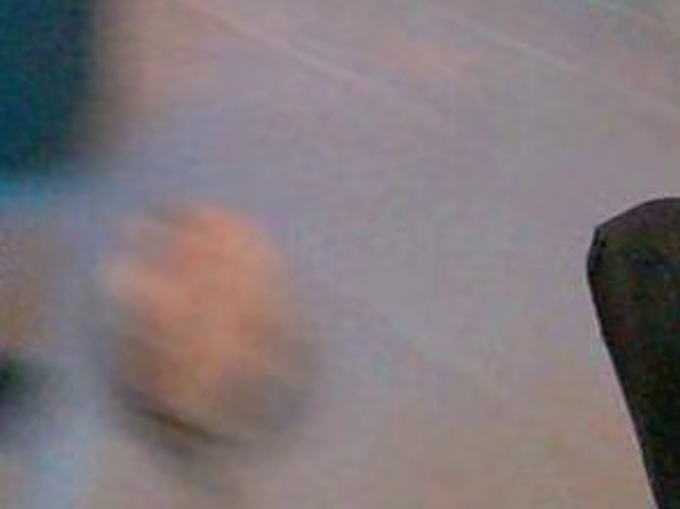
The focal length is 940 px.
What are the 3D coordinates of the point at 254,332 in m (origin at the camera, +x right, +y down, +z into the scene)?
(-0.021, 0.019, 0.225)

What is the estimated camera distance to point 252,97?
1.109 feet

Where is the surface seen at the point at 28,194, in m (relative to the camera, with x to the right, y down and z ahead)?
(-0.088, -0.017, 0.253)

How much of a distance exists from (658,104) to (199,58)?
0.615 feet

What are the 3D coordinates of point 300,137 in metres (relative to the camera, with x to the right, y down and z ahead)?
(-0.014, -0.041, 0.319)

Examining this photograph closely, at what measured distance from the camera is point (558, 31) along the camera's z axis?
445mm

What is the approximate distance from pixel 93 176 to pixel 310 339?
8.8 centimetres

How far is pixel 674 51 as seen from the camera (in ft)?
1.464

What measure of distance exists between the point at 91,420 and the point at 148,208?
83 millimetres

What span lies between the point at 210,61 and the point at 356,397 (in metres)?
0.184

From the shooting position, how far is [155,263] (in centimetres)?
24.1

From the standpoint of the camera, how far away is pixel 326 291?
0.246 meters

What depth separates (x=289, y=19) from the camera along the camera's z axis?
40.7 centimetres

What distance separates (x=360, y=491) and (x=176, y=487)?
0.038m

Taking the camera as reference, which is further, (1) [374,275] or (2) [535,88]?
(2) [535,88]

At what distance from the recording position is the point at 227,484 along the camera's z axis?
0.625ft

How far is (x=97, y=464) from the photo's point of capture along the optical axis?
0.188 m

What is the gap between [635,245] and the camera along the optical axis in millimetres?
96

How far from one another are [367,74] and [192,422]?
0.209m
